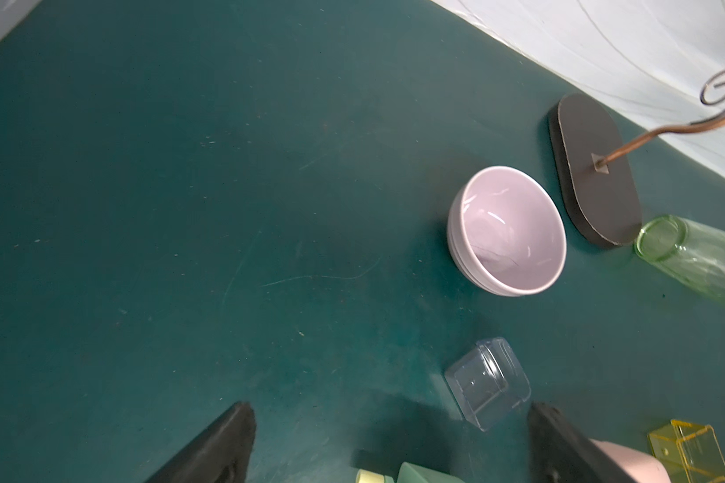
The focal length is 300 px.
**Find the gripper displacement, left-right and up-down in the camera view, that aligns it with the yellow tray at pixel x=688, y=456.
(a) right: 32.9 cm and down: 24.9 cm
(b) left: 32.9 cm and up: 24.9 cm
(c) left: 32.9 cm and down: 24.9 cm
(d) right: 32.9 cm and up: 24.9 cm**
a

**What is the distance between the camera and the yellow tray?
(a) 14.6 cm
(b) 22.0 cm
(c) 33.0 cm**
c

